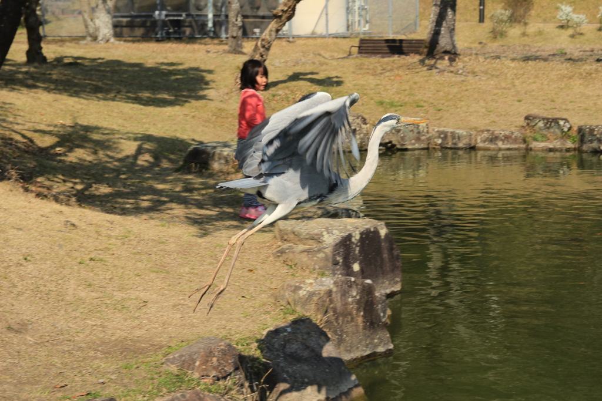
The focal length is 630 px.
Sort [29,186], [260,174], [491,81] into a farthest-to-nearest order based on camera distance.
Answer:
[491,81] → [29,186] → [260,174]

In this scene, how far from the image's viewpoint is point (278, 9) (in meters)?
18.5

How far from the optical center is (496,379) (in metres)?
5.41

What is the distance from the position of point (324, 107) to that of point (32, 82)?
49.0 ft

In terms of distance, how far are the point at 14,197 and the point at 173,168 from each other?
4417mm

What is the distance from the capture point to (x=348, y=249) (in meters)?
6.89

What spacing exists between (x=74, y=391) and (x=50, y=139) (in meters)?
9.61

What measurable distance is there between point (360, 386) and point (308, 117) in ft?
7.70

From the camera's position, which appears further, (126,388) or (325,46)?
(325,46)

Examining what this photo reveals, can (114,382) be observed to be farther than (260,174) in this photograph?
No

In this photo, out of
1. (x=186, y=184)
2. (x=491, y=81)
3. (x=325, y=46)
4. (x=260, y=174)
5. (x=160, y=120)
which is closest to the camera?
(x=260, y=174)

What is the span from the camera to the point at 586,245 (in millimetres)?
8516

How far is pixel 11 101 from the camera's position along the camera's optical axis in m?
14.6

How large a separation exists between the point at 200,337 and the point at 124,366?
718mm

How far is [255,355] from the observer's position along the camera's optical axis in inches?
197

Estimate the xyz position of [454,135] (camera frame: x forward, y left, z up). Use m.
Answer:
(16.50, -4.02, 1.71)

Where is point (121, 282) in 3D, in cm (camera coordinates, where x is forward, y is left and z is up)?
(623, 178, -81)

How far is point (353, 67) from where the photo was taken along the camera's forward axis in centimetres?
2284

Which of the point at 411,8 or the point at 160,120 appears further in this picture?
the point at 411,8

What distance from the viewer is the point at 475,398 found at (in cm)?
516

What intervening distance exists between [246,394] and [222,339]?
0.56 metres

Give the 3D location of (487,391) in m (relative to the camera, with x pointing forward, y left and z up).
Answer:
(5.24, -1.55, -1.59)

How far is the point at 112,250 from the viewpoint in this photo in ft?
23.2
